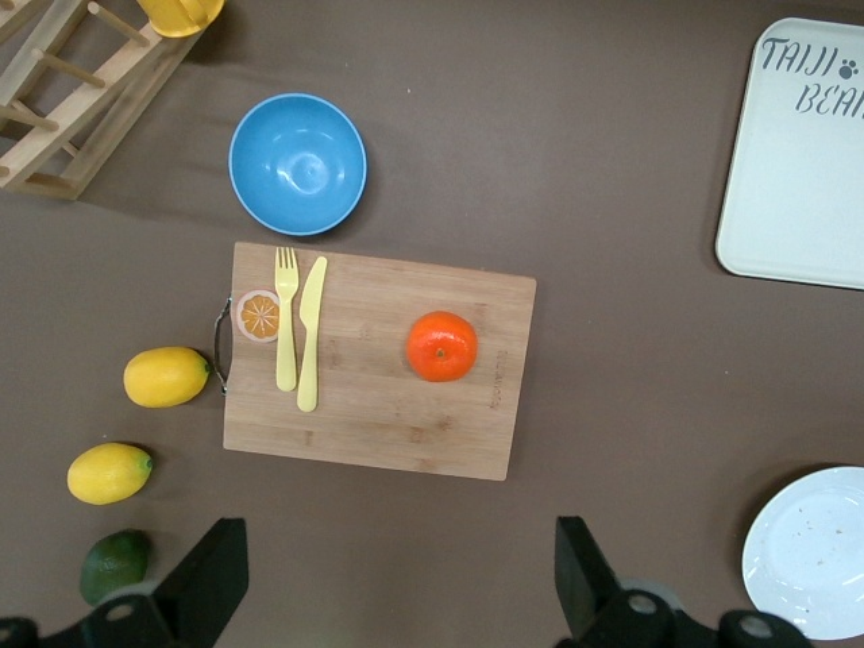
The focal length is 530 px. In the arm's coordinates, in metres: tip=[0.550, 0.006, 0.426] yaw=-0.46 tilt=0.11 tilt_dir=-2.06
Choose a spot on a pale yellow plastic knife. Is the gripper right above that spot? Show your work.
Pale yellow plastic knife: at (311, 303)
Spot straight below the gripper: (427, 314)
Error right in the picture ≈ -0.127 m
Error up in the picture ≈ 0.012 m
Picture right, in the arm's axes = (cos(yaw), sin(yaw)) = (cos(-0.46), sin(-0.46)) = (0.896, -0.444)
Picture up, in the arm's axes = (-sin(yaw), cos(yaw)) = (0.444, 0.896)
Move = error right · picture right + error up · picture up = -0.127 · (0.896, -0.444) + 0.012 · (0.444, 0.896) = (-0.108, 0.067) m
New position = tip + move = (0.550, 0.006) + (-0.108, 0.067) = (0.442, 0.073) m
Distance to move = √((-0.108)² + 0.067²) = 0.127 m
Lined up (within 0.02 m)? 0.127 ≥ 0.02, so no
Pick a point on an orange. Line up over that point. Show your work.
Orange: at (442, 338)
Spot straight below the gripper: (427, 314)
Error right in the picture ≈ 0.015 m
Error up in the picture ≈ -0.018 m
Picture right, in the arm's axes = (cos(yaw), sin(yaw)) = (cos(-0.46), sin(-0.46)) = (0.896, -0.444)
Picture up, in the arm's axes = (-sin(yaw), cos(yaw)) = (0.444, 0.896)
Move = error right · picture right + error up · picture up = 0.015 · (0.896, -0.444) + (-0.018) · (0.444, 0.896) = (0.005, -0.023) m
New position = tip + move = (0.550, 0.006) + (0.005, -0.023) = (0.555, -0.017) m
Distance to move = √(0.005² + (-0.023)²) = 0.024 m
Already lined up (within 0.02 m)? 0.024 ≥ 0.02, so no
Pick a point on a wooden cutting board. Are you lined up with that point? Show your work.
Wooden cutting board: at (380, 417)
Spot straight below the gripper: (427, 314)
Error right in the picture ≈ -0.057 m
Error up in the picture ≈ -0.121 m
Picture right, in the arm's axes = (cos(yaw), sin(yaw)) = (cos(-0.46), sin(-0.46)) = (0.896, -0.444)
Picture up, in the arm's axes = (-sin(yaw), cos(yaw)) = (0.444, 0.896)
Move = error right · picture right + error up · picture up = -0.057 · (0.896, -0.444) + (-0.121) · (0.444, 0.896) = (-0.105, -0.083) m
New position = tip + move = (0.550, 0.006) + (-0.105, -0.083) = (0.445, -0.077) m
Distance to move = √((-0.105)² + (-0.083)²) = 0.134 m
Lined up (within 0.02 m)? 0.134 ≥ 0.02, so no
